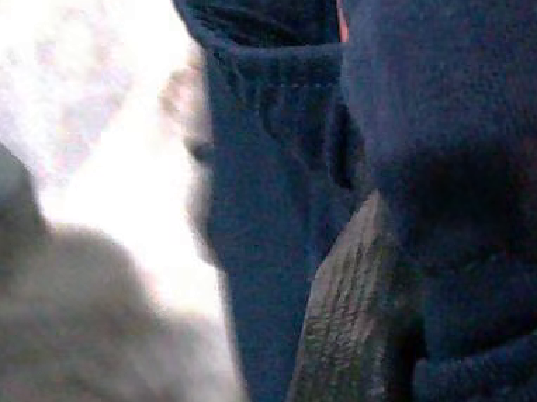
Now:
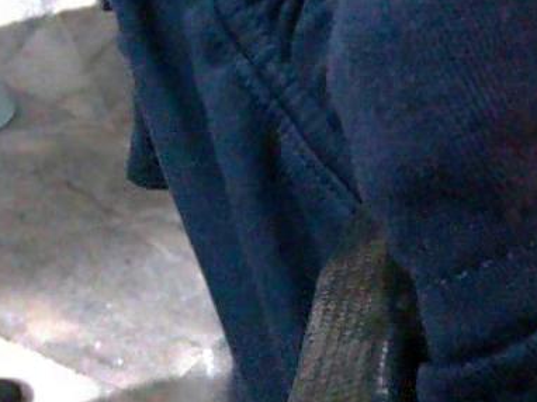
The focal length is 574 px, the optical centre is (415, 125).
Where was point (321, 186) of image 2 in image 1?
moved
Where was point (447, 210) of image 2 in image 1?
moved
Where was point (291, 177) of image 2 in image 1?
moved
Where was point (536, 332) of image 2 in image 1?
on the gripper
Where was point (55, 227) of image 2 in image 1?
out of view
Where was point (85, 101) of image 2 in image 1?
out of view
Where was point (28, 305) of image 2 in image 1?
out of view
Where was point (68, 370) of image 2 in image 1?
out of view
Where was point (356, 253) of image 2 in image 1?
on the gripper
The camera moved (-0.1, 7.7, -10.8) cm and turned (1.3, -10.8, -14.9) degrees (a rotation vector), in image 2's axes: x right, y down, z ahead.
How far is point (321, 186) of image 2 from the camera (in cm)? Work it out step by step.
Match in image 1: it moved, so can't triangulate
Depth ≈ 10.1 cm
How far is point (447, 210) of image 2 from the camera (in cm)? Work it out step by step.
Match in image 1: it moved, so can't triangulate
Depth ≈ 5.6 cm
